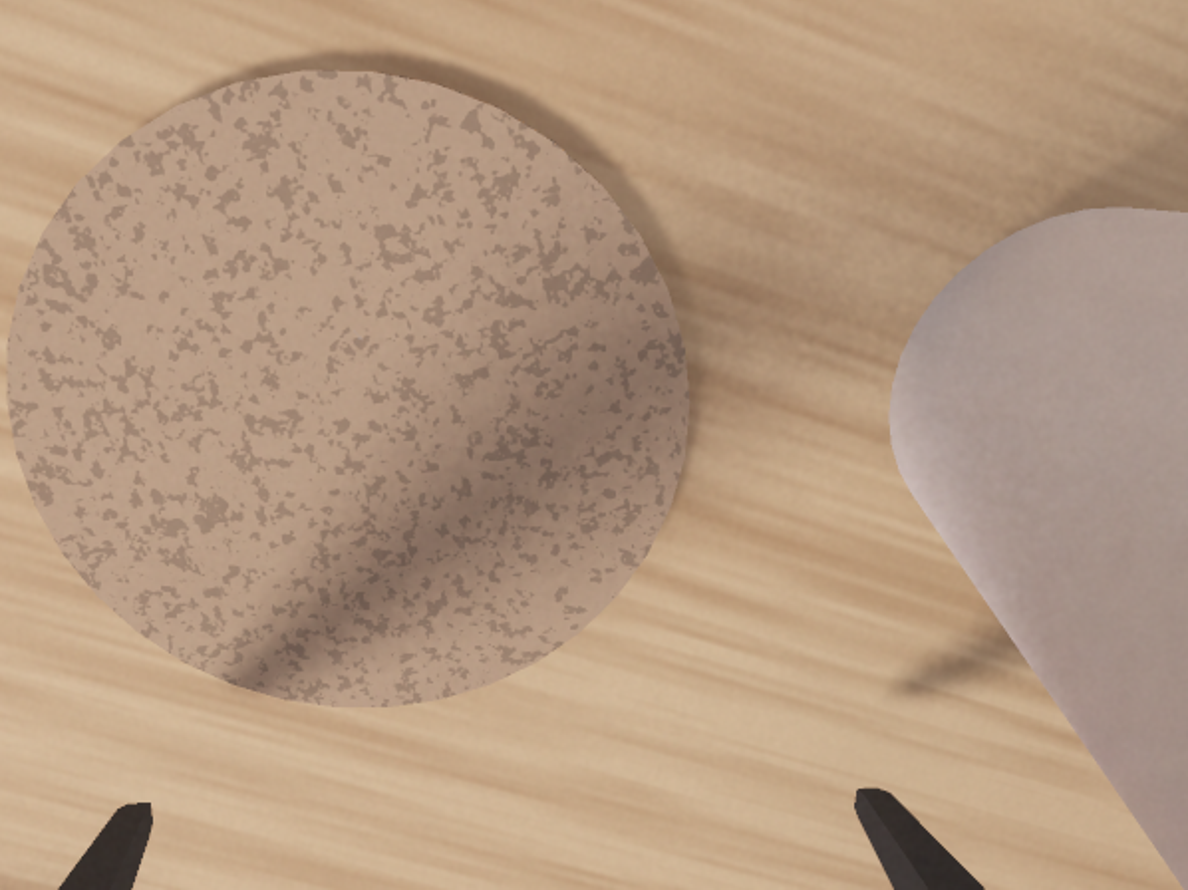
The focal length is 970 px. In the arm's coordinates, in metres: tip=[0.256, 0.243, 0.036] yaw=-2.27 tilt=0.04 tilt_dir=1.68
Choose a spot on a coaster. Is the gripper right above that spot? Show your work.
Coaster: pixel (348, 388)
Where the gripper would land: (504, 724)
Error right in the image ≈ -0.022 m
Error up in the image ≈ 0.057 m
Image right, in the arm's axes = (cos(yaw), sin(yaw)) = (cos(-2.27), sin(-2.27)) = (-0.644, -0.765)
Image up, in the arm's axes = (-sin(yaw), cos(yaw)) = (0.765, -0.644)
Move = error right × image right + error up × image up = -0.022 × (-0.644, -0.765) + 0.057 × (0.765, -0.644) = (0.058, -0.020) m
Goal = tip + move = (0.256, 0.243) + (0.058, -0.020) = (0.314, 0.223) m
Distance to move = √(0.058² + (-0.020)²) = 0.061 m
Lined up (within 0.02 m)? 0.061 ≥ 0.02, so no
